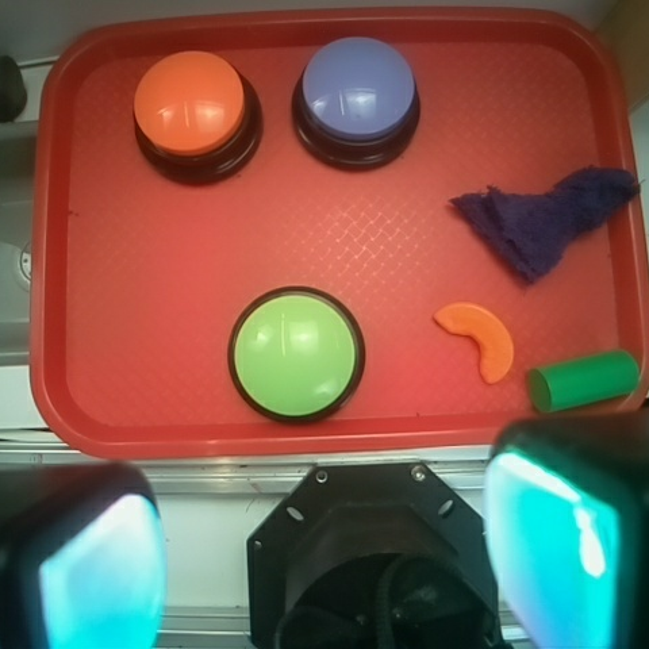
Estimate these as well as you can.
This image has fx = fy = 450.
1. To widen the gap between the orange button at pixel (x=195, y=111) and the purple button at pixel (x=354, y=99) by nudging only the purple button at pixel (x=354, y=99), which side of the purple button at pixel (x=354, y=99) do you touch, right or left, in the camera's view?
left
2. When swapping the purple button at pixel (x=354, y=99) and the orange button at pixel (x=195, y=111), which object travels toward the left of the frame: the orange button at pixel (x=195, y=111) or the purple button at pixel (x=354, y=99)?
the purple button
